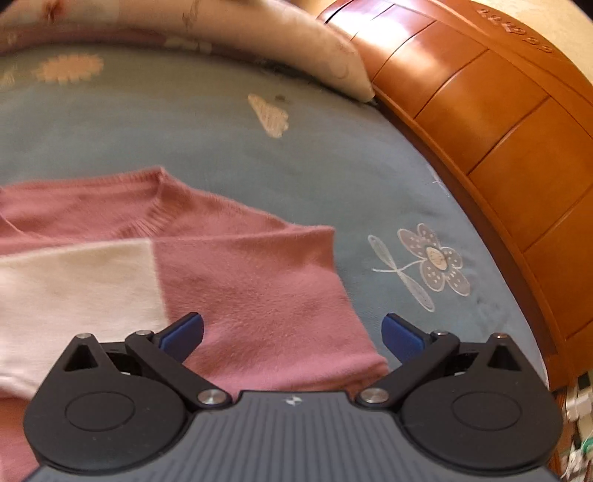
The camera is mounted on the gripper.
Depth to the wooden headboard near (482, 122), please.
Roughly 564 mm
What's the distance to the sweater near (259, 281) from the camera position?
Roughly 205 mm
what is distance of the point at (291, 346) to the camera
Roughly 187 mm
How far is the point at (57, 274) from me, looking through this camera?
Roughly 129 mm
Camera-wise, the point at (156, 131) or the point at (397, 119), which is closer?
The point at (156, 131)
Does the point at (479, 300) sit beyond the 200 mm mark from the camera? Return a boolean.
True
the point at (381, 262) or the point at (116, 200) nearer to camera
The point at (116, 200)
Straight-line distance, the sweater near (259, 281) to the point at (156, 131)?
Roughly 220 mm
